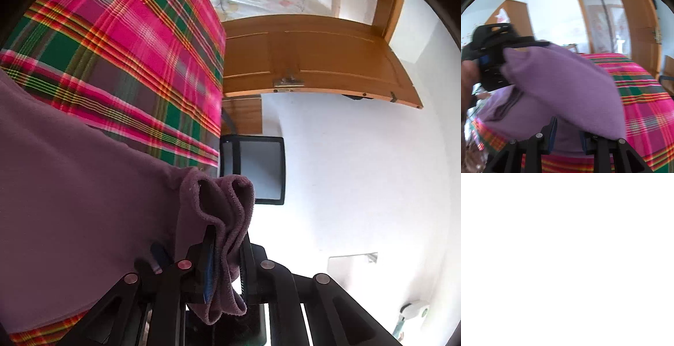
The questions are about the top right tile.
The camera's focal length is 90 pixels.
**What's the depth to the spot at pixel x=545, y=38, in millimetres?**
1456 mm

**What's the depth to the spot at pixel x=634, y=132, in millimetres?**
95 mm

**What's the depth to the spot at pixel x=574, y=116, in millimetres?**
75 mm

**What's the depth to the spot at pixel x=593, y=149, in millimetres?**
58 mm

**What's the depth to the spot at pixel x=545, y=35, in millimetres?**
1429 mm

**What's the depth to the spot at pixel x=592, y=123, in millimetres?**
73 mm

